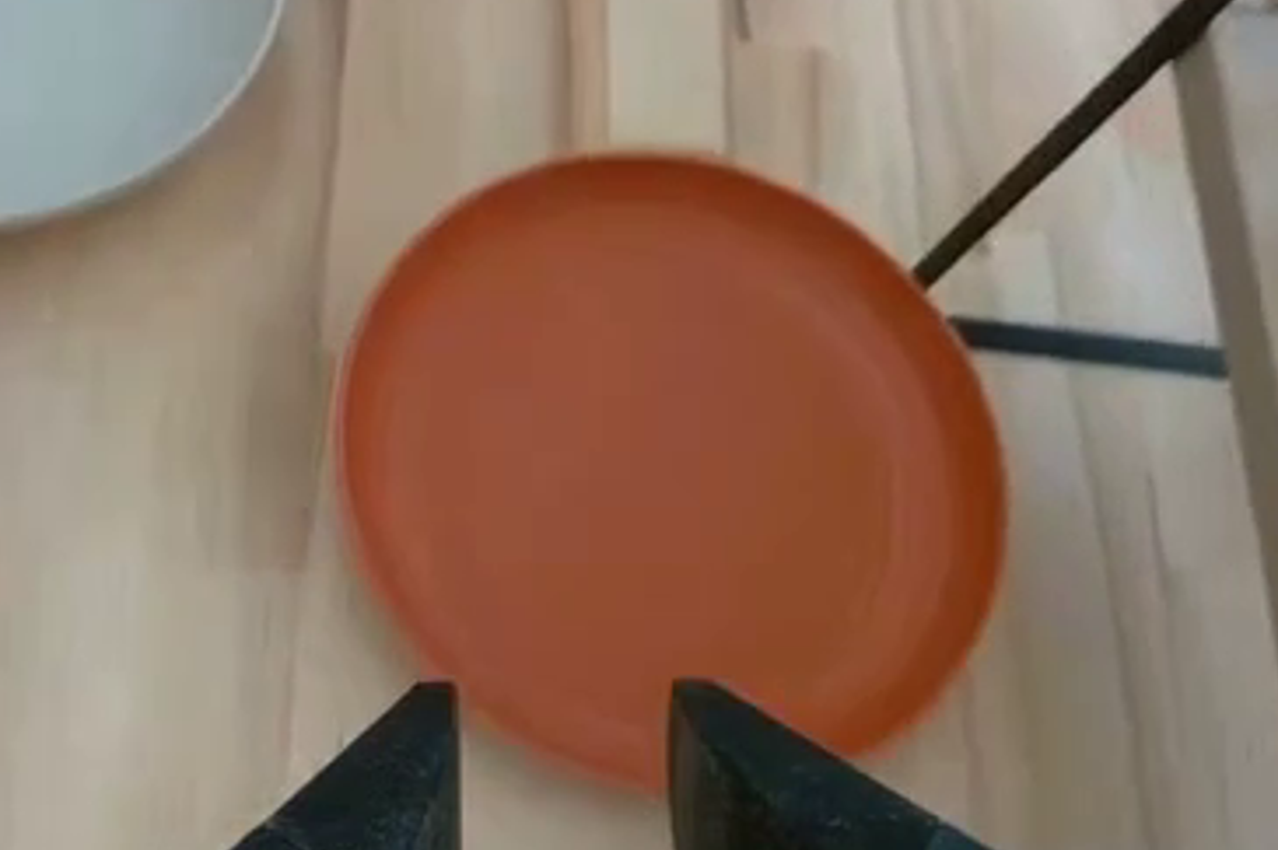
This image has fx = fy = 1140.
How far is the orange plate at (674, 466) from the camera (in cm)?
34.7
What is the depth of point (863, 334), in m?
0.363
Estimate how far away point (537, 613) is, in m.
0.326
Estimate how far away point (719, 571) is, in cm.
33.8
